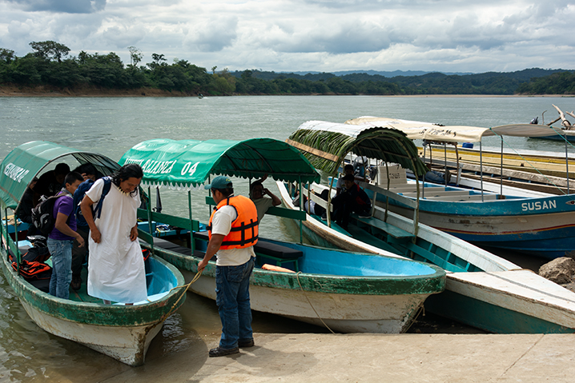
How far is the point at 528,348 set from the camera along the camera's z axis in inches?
159

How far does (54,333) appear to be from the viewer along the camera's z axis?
5.39m

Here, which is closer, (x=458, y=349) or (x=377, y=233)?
(x=458, y=349)

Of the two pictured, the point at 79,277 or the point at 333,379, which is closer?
the point at 333,379

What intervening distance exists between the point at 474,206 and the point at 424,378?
5.98 metres

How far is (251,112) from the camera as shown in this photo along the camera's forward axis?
181 ft

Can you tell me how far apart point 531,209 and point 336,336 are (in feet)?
17.1

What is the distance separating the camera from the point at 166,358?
202 inches

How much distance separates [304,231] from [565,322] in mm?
6418

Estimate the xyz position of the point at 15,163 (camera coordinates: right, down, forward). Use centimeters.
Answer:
(-383, -40, 641)

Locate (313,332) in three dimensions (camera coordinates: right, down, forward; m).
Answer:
(0.34, 1.83, 5.91)

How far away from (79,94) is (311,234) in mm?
72249

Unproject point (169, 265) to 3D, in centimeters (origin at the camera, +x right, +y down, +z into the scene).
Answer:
(-152, 95, 586)

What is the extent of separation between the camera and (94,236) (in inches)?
174

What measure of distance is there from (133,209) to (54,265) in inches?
53.3

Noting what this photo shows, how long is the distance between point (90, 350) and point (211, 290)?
5.68ft

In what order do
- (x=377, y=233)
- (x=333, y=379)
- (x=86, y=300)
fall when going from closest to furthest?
(x=333, y=379)
(x=86, y=300)
(x=377, y=233)

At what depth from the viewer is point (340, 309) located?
17.5 ft

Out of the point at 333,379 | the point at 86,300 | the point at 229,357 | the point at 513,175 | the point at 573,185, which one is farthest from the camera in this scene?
the point at 513,175

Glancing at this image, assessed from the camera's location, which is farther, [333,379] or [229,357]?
[229,357]

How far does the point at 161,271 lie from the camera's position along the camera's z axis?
6.00 m

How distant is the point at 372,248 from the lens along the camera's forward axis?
6.64 m

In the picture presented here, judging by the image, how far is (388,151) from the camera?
8359 millimetres
